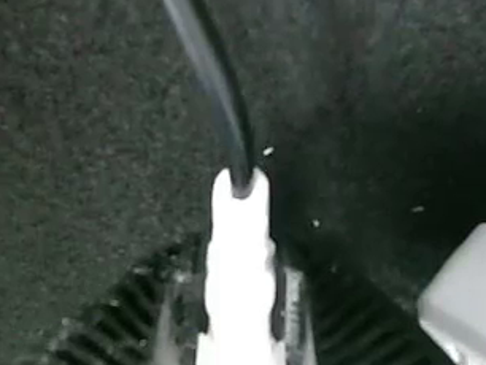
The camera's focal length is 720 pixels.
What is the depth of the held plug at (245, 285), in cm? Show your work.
Real size ≈ 1.1 cm
Endpoints: (203, 283), (274, 287)
Size in pixels = √((274 - 203)² + (287 - 283)²) = 71 px
Distance = focal length × real size / size in pixels = 720 × 1.1 / 71 = 11.2 cm
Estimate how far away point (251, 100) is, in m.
0.111
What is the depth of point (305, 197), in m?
0.120
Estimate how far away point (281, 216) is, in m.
0.123
